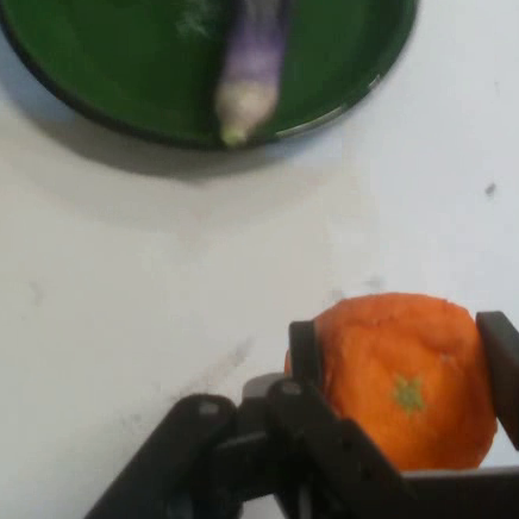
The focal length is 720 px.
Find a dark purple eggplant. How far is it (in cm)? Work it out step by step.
Position in the image: (250, 79)
Edges: (227, 40), (285, 50)
Size in pixels = √((285 - 227)² + (50 - 40)²) = 59 px
True size ≈ 3.0 cm
Depth = focal length × true size / size in pixels = 720 × 3.0 / 59 = 36.6 cm
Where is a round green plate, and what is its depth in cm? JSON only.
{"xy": [118, 27], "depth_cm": 38.5}
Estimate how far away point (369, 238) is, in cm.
37.1
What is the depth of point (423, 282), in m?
0.368
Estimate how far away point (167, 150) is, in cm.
37.1
